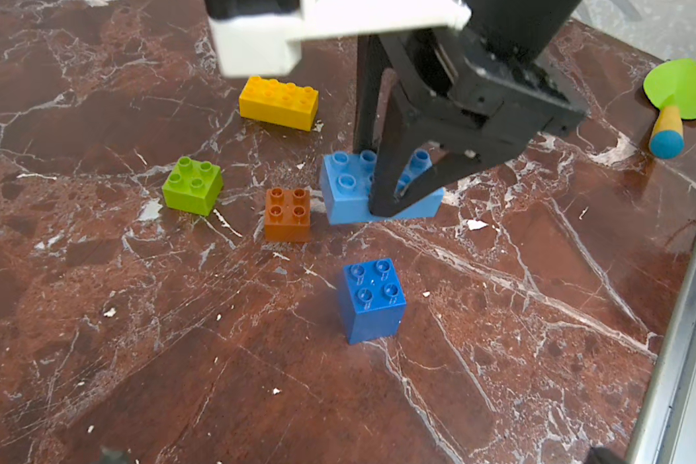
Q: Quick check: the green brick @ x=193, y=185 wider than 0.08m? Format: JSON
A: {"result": false}
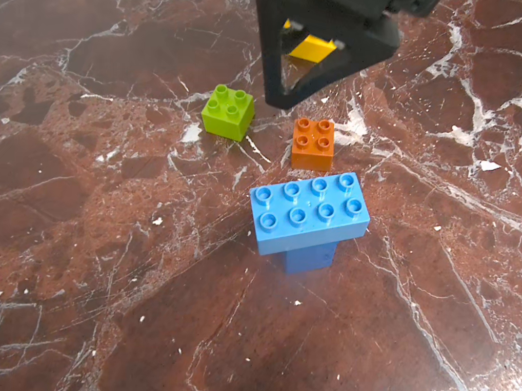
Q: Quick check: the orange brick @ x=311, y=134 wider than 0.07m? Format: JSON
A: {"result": false}
